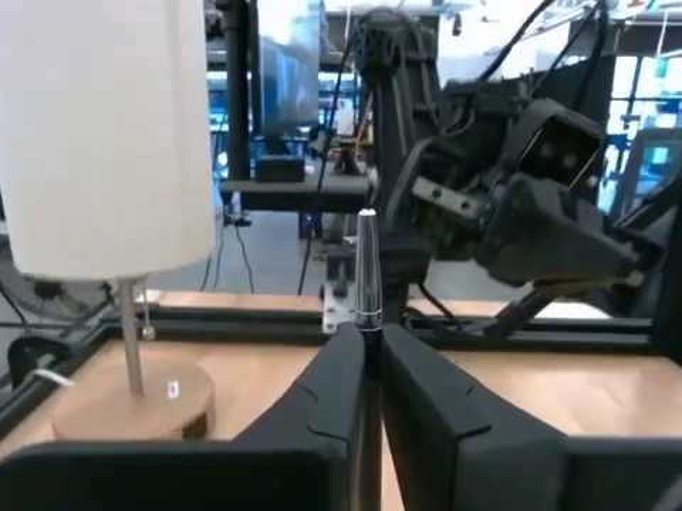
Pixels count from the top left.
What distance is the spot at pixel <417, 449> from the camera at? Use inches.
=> Approx. 3.0 in.
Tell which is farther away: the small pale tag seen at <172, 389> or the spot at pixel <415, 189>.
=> The small pale tag seen at <172, 389>.
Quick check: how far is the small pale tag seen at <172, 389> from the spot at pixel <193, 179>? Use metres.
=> Approx. 0.207 m.
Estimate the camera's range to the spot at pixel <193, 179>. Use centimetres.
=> Approx. 34.0 cm.
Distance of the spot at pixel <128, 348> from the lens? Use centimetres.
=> Approx. 39.8 cm.
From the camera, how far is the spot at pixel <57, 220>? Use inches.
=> Approx. 12.0 in.
